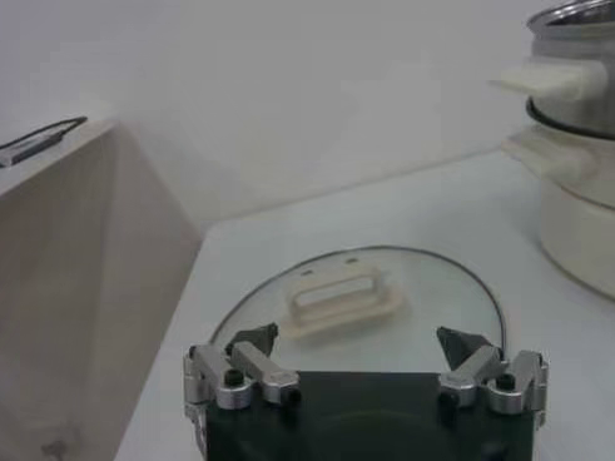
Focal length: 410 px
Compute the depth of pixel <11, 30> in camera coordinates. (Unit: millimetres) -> ~590 mm
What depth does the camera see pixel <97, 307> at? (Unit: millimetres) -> ~796 mm
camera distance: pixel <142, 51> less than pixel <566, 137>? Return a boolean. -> False
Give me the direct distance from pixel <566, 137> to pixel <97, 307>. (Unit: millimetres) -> ~800 mm
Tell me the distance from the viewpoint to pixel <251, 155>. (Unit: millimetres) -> ~666 mm
